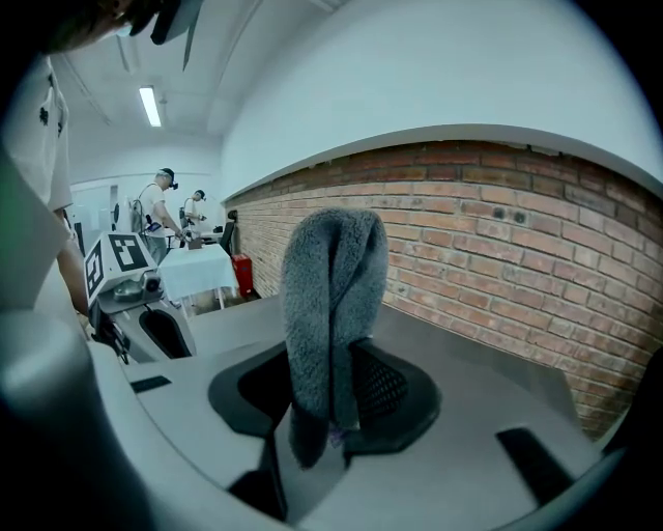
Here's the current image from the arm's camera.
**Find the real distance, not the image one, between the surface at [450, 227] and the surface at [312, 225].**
around 23.5 inches

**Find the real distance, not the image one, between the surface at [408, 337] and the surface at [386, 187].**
around 23.9 inches

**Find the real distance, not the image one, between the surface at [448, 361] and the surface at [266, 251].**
around 67.2 inches

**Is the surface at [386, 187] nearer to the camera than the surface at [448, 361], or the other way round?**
the surface at [448, 361]

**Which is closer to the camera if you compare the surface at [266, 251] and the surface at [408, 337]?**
the surface at [408, 337]

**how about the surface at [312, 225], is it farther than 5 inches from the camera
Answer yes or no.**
no

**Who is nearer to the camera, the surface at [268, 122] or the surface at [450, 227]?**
the surface at [450, 227]

